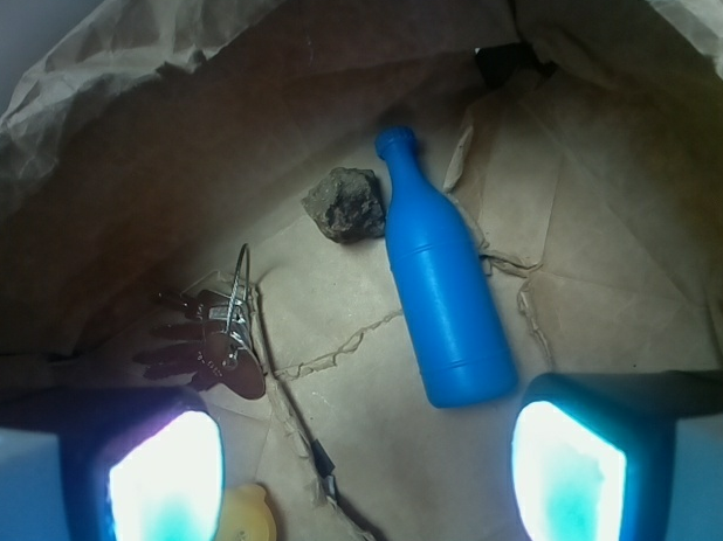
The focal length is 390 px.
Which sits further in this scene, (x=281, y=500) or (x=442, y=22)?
(x=281, y=500)

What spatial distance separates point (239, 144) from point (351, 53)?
6.2cm

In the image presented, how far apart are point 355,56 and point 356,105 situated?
40 millimetres

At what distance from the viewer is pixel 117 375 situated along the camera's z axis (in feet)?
0.570

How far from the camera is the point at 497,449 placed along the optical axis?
0.142 metres

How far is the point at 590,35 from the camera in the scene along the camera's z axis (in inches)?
3.64

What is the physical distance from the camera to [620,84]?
4.31 inches

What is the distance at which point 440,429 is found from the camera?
147mm

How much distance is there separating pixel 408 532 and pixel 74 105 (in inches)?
6.89

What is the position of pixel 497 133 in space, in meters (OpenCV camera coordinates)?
(0.057, -0.057, 0.160)

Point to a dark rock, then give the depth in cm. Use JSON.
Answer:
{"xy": [344, 203], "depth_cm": 14.4}

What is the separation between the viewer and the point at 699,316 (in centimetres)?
13.5

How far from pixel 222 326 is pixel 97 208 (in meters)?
0.069

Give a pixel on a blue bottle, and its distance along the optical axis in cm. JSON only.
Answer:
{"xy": [442, 284], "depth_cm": 13.4}

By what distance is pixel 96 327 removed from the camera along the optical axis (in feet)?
0.560

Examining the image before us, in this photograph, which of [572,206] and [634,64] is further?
[572,206]

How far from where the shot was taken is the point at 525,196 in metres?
0.157

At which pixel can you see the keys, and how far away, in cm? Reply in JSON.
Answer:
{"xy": [215, 341], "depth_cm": 16.8}

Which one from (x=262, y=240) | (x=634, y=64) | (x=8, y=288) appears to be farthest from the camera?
(x=262, y=240)

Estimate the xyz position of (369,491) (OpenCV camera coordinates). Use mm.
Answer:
(3, 86, 146)
